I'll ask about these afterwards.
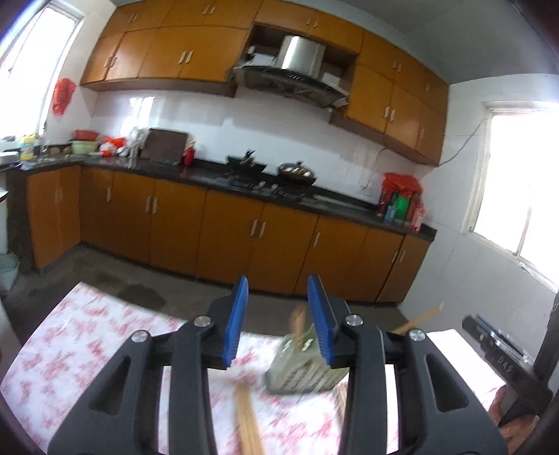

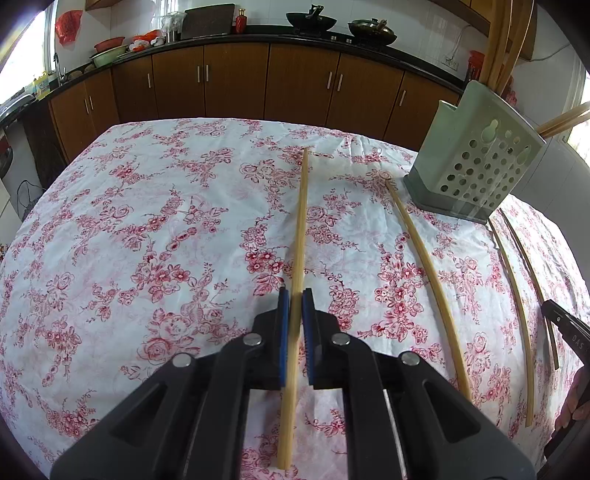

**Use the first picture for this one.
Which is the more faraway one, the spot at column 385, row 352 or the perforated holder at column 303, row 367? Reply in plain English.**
Of the spot at column 385, row 352 and the perforated holder at column 303, row 367, the more distant from the viewpoint is the perforated holder at column 303, row 367.

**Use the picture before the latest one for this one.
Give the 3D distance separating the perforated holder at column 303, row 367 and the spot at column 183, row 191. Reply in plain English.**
The distance of the perforated holder at column 303, row 367 from the spot at column 183, row 191 is about 50.3 inches.

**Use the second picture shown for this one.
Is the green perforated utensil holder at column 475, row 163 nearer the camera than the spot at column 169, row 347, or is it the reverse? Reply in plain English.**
The nearer to the camera, of the green perforated utensil holder at column 475, row 163 and the spot at column 169, row 347, is the spot at column 169, row 347.

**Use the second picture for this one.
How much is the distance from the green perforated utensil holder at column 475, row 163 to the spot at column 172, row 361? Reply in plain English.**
The distance of the green perforated utensil holder at column 475, row 163 from the spot at column 172, row 361 is about 10.2 inches.

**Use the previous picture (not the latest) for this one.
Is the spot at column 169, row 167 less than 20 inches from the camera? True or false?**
false

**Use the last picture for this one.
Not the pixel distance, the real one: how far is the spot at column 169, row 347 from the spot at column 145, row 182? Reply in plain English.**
The straight-line distance between the spot at column 169, row 347 and the spot at column 145, row 182 is 6.2 inches.

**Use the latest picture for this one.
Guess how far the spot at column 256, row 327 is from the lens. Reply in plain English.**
From where the picture was taken, the spot at column 256, row 327 is about 3.5 inches away.

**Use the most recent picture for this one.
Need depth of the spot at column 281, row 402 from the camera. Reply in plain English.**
Seen from the camera, the spot at column 281, row 402 lies at a depth of 3.6 inches.

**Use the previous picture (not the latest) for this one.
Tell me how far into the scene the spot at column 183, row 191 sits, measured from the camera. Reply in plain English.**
The distance from the camera to the spot at column 183, row 191 is 50.1 inches.

